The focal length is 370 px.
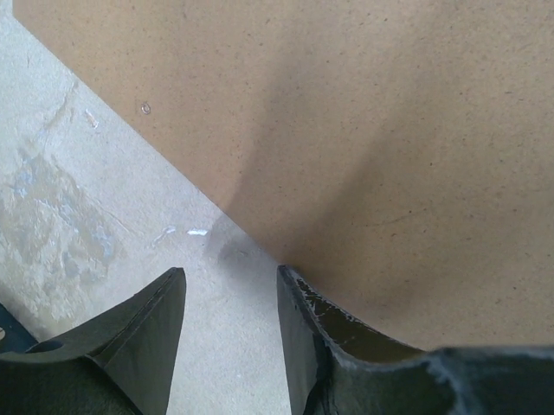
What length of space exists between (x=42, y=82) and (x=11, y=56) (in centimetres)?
2.3

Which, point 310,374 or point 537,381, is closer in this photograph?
point 537,381

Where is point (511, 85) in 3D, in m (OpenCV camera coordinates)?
(0.067, -0.035, 0.111)

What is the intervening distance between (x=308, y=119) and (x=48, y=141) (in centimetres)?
13.3

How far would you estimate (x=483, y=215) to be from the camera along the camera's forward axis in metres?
0.122

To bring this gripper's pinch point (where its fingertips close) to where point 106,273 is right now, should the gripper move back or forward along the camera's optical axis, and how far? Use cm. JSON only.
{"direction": "forward", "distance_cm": 4.0}

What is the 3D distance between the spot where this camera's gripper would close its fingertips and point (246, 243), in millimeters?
14

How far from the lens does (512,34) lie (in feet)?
0.354

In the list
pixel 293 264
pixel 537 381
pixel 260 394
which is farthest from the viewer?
pixel 260 394

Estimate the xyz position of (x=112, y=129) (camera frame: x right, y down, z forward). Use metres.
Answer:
(-0.074, -0.035, 0.162)

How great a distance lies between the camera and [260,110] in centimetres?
13.7

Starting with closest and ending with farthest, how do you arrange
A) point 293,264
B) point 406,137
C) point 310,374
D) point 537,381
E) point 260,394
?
point 537,381
point 310,374
point 406,137
point 293,264
point 260,394

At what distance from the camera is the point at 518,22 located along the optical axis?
0.351 feet

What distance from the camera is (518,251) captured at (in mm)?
121

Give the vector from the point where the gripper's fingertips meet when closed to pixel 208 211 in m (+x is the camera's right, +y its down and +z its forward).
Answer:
(-0.011, -0.025, 0.009)

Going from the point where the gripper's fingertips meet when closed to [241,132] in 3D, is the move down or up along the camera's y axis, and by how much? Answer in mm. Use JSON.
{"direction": "up", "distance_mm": 55}

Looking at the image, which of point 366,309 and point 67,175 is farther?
point 67,175

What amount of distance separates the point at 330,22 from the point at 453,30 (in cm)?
3.7

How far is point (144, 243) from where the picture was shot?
17.3 cm

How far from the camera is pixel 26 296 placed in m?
0.217

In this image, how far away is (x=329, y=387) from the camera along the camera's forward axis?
64 millimetres

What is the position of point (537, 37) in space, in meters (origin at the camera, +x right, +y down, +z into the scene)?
(0.071, -0.047, 0.106)

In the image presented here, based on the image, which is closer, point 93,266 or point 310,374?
point 310,374

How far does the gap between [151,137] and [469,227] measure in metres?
0.125

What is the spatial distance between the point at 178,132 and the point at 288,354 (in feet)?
0.312

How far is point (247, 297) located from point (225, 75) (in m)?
0.091

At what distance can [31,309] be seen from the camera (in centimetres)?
21.8
